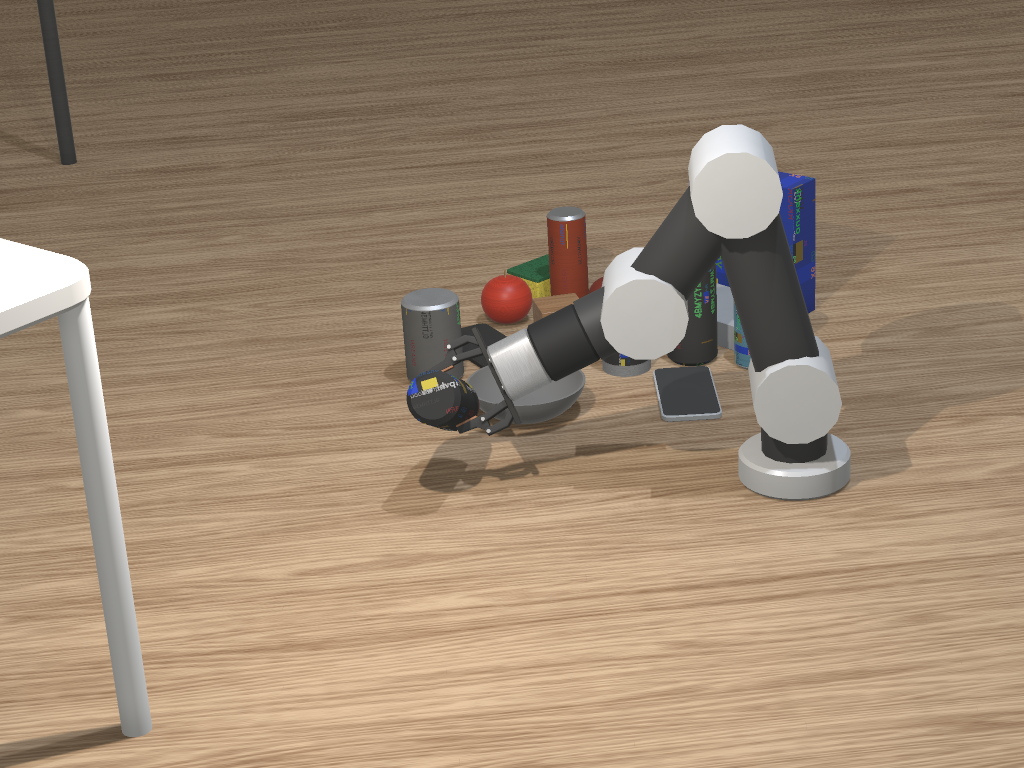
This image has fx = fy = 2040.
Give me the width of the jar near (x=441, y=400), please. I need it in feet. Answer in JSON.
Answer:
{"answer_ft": 0.2}
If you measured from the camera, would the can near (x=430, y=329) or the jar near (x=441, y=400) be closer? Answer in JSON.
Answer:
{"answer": "jar"}
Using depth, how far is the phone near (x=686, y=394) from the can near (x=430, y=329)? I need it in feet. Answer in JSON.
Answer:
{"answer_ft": 1.1}
